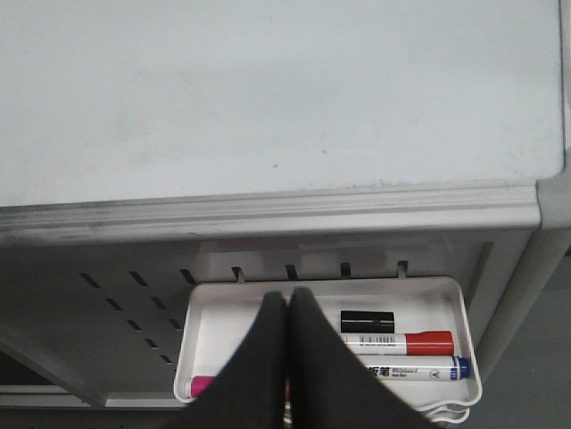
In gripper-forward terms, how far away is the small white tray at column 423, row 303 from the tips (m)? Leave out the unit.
0.18
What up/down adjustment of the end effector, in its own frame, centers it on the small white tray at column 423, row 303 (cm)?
down by 11
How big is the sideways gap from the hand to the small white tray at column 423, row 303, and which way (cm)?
right by 10
